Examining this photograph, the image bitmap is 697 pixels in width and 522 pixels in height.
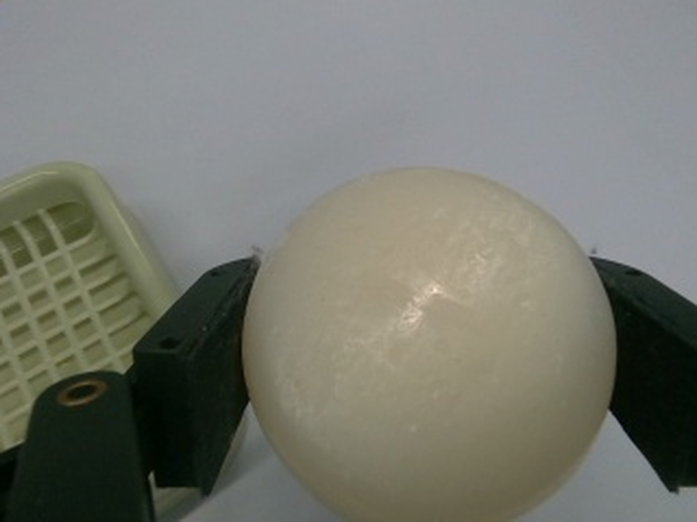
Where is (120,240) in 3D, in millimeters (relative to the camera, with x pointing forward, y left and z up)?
(158, 74, 7)

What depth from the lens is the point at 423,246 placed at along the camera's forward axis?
0.075 m

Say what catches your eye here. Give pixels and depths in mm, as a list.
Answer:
- cream-white ball (430, 344): 69 mm
- pale green slotted tray (11, 312): 162 mm

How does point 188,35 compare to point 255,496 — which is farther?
point 188,35

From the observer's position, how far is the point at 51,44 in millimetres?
257

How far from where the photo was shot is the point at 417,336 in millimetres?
70

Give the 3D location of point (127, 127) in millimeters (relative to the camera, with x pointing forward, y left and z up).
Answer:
(226, 104, 63)

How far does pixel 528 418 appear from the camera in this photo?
6.7cm

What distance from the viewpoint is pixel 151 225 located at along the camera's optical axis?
19.9cm

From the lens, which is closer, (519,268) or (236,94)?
(519,268)

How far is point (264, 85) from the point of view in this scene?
24.0 cm

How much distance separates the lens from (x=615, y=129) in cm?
22.4

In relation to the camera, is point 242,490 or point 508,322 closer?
point 508,322

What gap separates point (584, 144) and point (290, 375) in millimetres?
203

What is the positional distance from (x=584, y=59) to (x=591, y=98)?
0.102 ft

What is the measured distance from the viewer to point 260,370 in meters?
0.076

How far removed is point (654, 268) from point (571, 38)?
148 mm

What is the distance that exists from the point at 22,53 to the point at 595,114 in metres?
0.296
